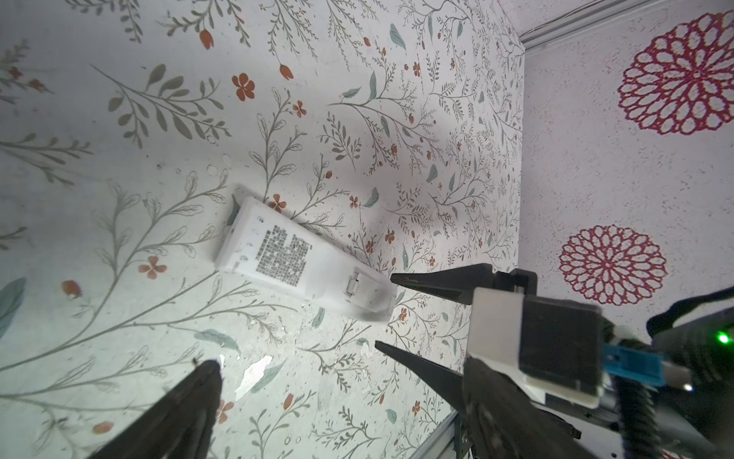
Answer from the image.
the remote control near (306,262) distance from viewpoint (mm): 196
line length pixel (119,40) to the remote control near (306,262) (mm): 160
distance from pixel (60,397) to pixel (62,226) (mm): 78
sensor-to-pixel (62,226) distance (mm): 123
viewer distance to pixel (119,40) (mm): 135
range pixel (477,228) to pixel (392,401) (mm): 316
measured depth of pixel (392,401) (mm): 308
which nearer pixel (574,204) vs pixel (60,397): pixel (60,397)
